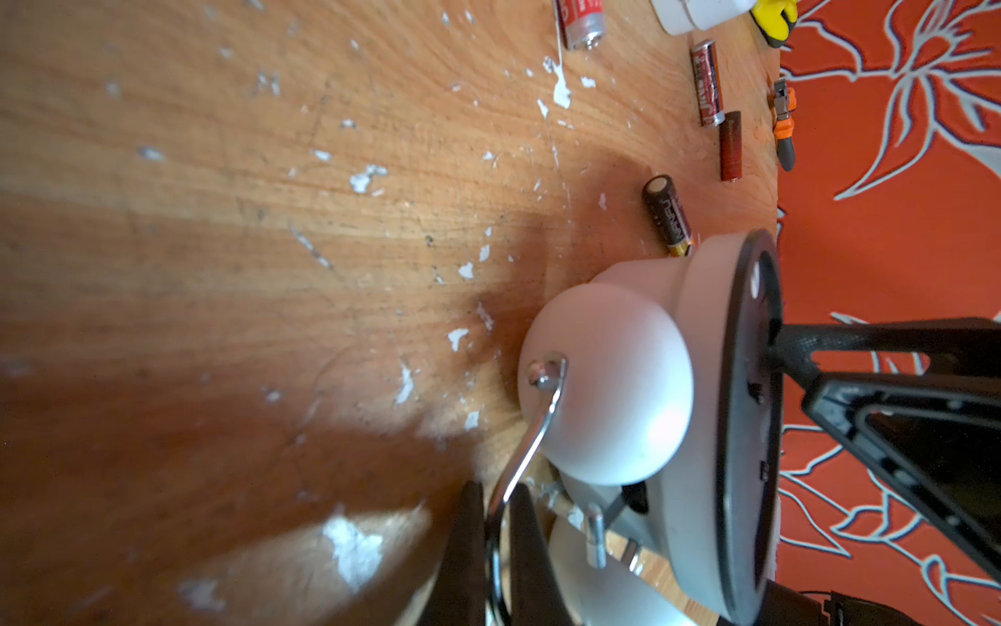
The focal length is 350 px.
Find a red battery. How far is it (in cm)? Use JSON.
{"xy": [582, 20], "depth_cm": 11.8}
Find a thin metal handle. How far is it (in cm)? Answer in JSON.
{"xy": [547, 374], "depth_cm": 8.9}
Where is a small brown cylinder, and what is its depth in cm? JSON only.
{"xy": [731, 151], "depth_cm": 27.6}
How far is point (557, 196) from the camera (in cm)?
12.5
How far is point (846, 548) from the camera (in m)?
0.535
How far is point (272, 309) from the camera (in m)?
0.063
